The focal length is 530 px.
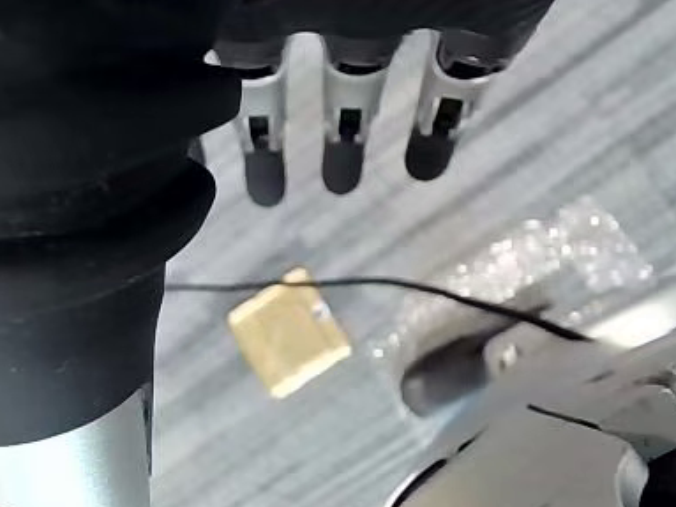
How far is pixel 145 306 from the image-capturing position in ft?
0.231

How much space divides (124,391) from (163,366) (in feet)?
1.988

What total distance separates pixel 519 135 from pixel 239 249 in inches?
13.54

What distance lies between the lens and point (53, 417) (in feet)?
0.220

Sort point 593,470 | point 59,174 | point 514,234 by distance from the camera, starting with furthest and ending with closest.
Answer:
1. point 514,234
2. point 593,470
3. point 59,174

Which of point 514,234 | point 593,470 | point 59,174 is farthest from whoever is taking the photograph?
point 514,234

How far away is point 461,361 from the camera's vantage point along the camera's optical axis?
58.0 cm

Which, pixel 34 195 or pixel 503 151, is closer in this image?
pixel 34 195

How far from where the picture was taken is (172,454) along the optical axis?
0.637 metres

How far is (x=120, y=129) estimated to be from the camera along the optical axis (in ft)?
0.156

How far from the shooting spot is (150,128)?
0.050 meters

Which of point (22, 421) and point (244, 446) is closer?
point (22, 421)

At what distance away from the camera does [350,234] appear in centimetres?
61.4

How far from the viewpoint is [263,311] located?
613mm

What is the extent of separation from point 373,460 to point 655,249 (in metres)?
0.377

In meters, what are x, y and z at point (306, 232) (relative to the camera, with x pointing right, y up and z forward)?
(-0.038, 0.025, 0.619)

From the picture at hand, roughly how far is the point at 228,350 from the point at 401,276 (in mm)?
219

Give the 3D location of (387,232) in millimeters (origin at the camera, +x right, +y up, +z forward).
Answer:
(55, 24, 608)

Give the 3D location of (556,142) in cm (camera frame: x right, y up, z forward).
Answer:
(23.8, 12.2, 58.2)

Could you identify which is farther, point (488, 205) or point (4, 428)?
point (488, 205)

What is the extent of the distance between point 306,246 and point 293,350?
12.0 centimetres

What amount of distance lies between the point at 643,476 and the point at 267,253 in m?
0.506

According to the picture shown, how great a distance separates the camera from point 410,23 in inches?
3.31
